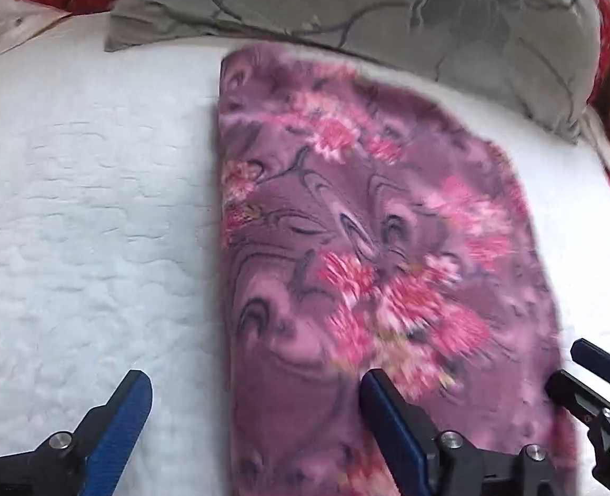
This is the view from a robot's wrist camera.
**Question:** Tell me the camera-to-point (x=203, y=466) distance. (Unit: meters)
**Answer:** Close to 0.114 m.

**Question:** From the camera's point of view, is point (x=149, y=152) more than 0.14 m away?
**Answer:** Yes.

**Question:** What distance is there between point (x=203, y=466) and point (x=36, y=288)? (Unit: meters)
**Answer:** Somewhere around 0.122 m.

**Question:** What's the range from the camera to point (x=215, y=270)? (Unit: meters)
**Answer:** 0.152 m from the camera.

